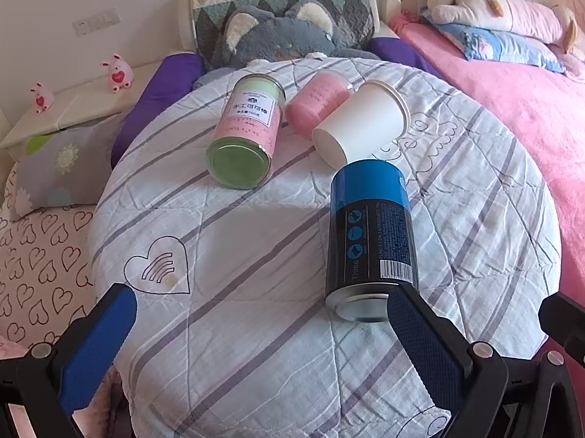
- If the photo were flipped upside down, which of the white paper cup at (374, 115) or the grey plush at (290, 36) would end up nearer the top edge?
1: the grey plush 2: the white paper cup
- 2
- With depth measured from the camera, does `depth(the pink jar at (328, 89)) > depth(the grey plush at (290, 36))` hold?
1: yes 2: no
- 2
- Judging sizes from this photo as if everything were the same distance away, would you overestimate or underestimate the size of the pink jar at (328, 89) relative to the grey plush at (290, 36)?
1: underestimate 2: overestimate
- 2
